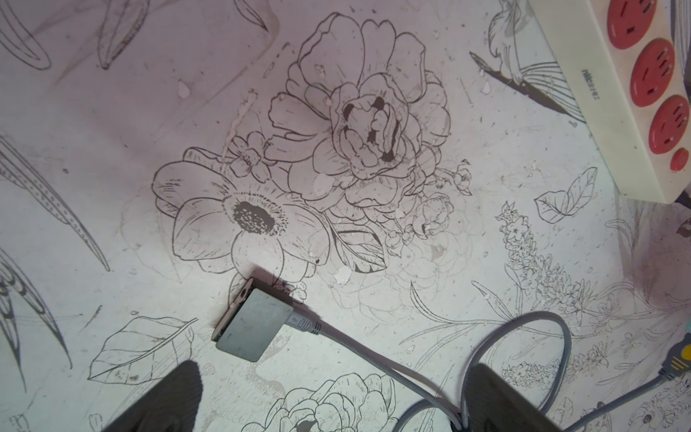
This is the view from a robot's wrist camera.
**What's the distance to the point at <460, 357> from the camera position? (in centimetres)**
Estimated at 23.9 centimetres.

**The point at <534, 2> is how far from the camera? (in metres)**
The depth is 0.174 metres.

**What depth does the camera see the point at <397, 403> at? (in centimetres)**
It's about 22.8 centimetres away.

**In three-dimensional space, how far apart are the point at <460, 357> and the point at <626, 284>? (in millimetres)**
About 207 millimetres, straight-line.

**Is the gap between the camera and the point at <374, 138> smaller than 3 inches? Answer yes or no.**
No.

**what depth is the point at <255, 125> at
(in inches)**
Approximately 5.6 inches.

